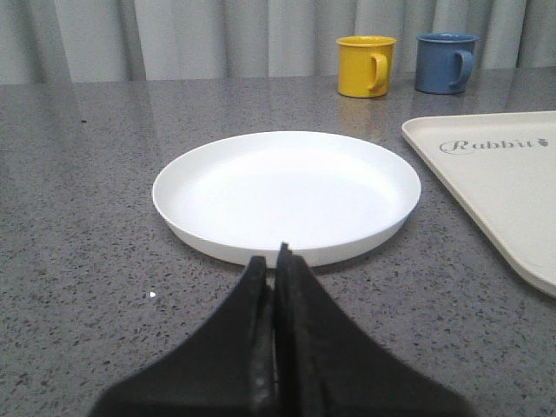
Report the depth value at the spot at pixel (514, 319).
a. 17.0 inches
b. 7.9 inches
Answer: b
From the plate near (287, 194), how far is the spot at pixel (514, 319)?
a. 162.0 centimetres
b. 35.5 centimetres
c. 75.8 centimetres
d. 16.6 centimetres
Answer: d
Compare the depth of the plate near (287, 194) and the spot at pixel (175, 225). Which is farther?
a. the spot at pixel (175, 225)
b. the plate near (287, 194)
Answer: b
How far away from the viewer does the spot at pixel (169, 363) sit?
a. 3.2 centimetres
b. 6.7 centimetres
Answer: b
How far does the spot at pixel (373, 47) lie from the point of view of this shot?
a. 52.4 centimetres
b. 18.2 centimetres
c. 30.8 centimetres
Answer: a
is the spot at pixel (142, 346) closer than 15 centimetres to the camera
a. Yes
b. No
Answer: b
